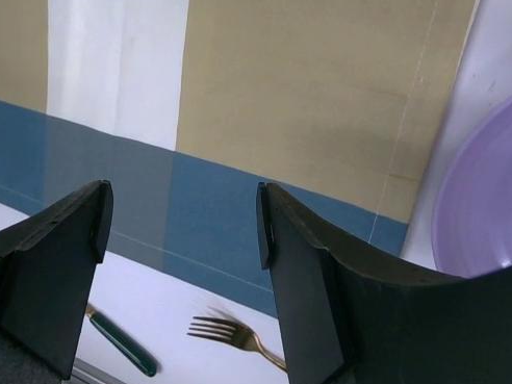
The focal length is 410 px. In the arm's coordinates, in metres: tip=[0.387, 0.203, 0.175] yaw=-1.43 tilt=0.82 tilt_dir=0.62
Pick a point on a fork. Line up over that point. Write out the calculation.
Fork: pixel (225, 331)
Spot straight below the gripper: (290, 134)
Gap right in the image ≈ -0.048 m
Gap up in the image ≈ -0.170 m
Image right, in the arm's axes = (cos(yaw), sin(yaw)) = (cos(-1.43), sin(-1.43)) = (0.140, -0.990)
Image up, in the arm's axes = (-sin(yaw), cos(yaw)) = (0.990, 0.140)
Move = gap right × image right + gap up × image up = -0.048 × (0.140, -0.990) + (-0.170) × (0.990, 0.140) = (-0.175, 0.024) m
Target = tip + move = (0.387, 0.203) + (-0.175, 0.024) = (0.212, 0.227) m
Distance to move = √((-0.175)² + 0.024²) = 0.177 m
Already lined up (within 0.02 m)? 0.177 ≥ 0.02, so no
